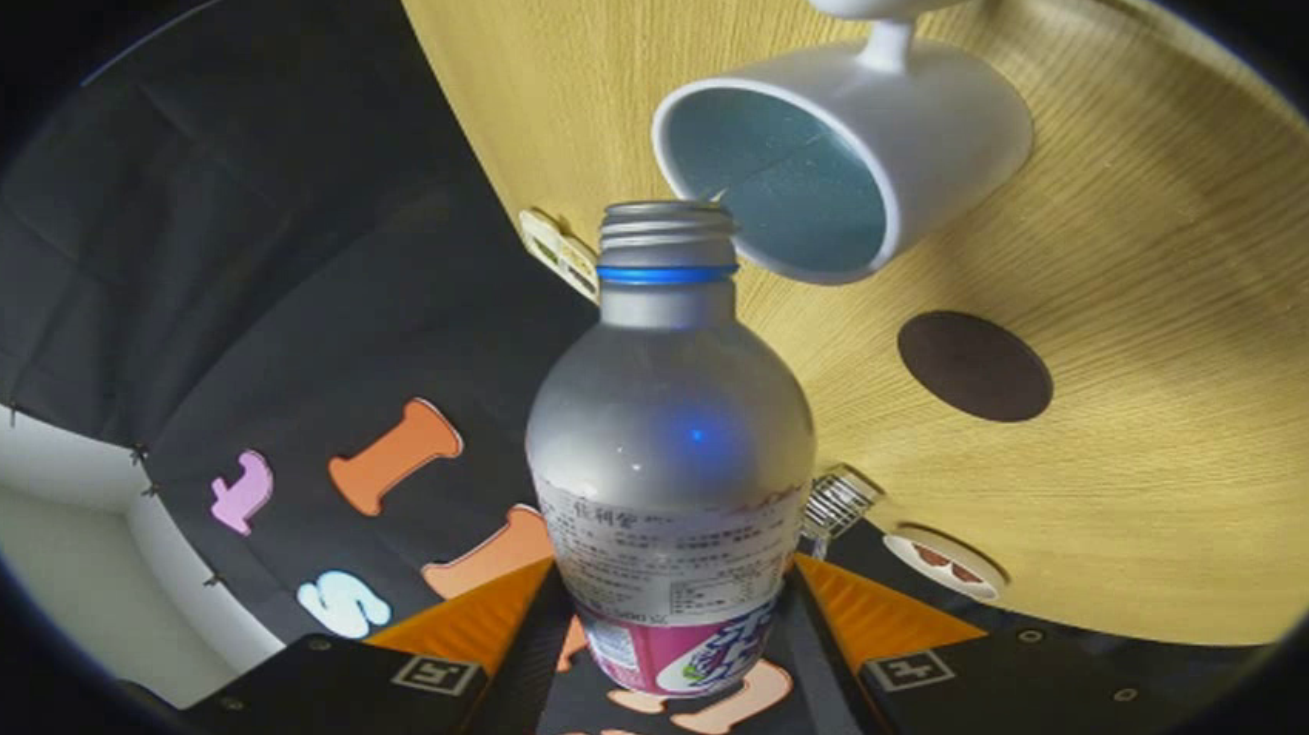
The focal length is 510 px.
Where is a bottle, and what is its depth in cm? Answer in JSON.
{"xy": [671, 459], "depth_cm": 8.8}
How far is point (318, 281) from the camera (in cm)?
72.7
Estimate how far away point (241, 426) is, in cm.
68.5
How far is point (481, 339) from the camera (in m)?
0.75
